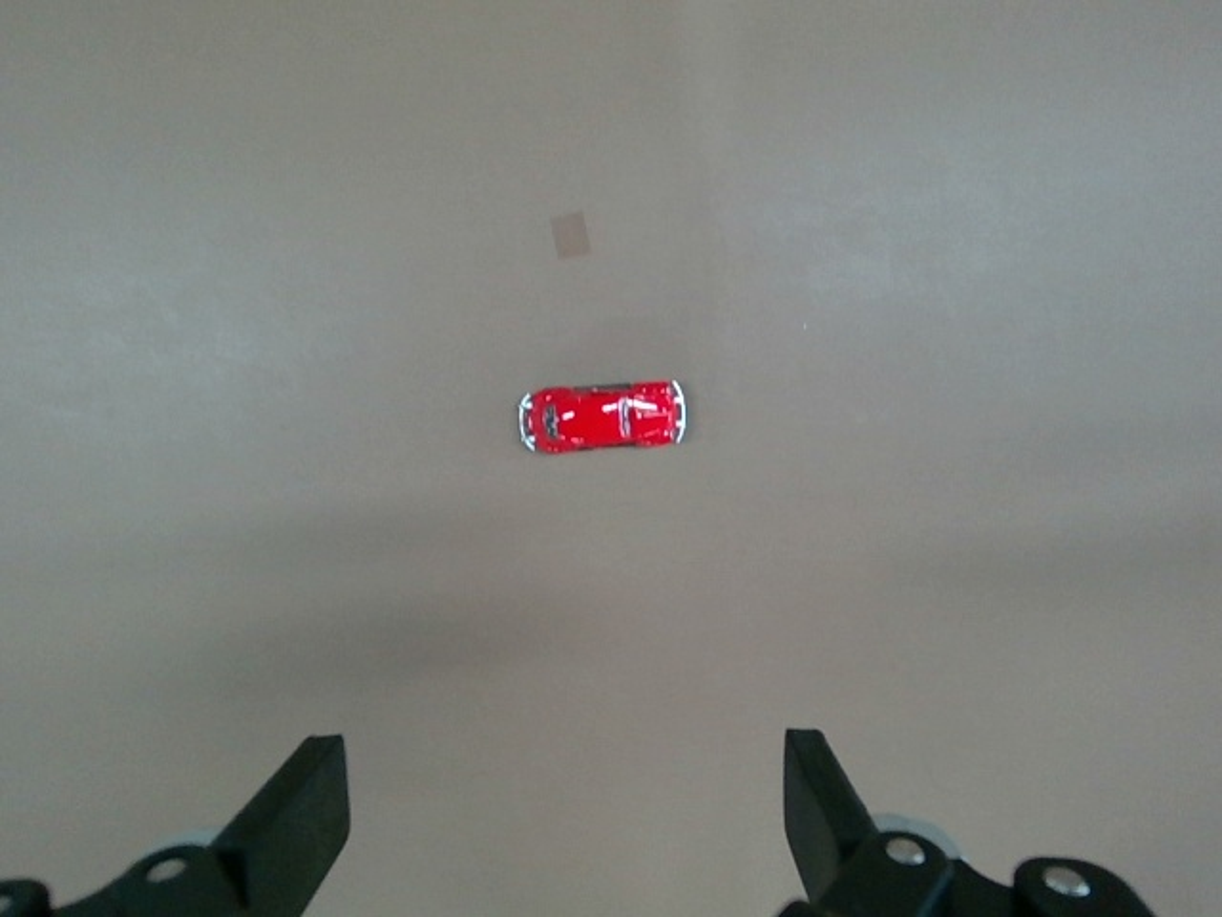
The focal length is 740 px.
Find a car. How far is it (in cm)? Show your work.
Position in the image: (583, 419)
Edge pixels: (520, 423), (686, 411)
Size in the image = √((686 − 520)² + (423 − 411)²) = 166 px
True size ≈ 11.8 cm
Distance = focal length × true size ÷ size in the image = 740 × 11.8 ÷ 166 = 52.6 cm
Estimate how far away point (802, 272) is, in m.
0.521
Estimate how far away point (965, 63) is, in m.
0.498
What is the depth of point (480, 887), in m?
0.595
